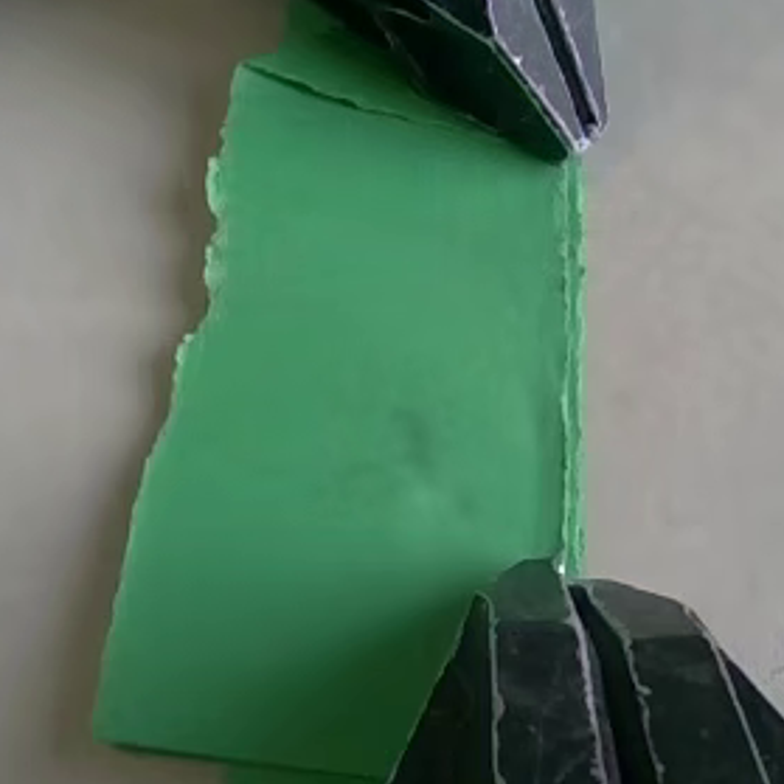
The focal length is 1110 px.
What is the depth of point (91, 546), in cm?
10.3
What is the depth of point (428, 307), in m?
0.117
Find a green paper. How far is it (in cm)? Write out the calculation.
Pixel: (369, 439)
Opposite edges: (176, 380), (579, 471)
Span in the image = sqrt((579 - 176)^2 + (471 - 380)^2) = 413 px
Actual span ≈ 4.1 cm
Distance from the camera = focal length * actual span / span in the image = 1110 * 4.1 / 413 = 11.0 cm
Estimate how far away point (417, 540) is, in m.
0.107
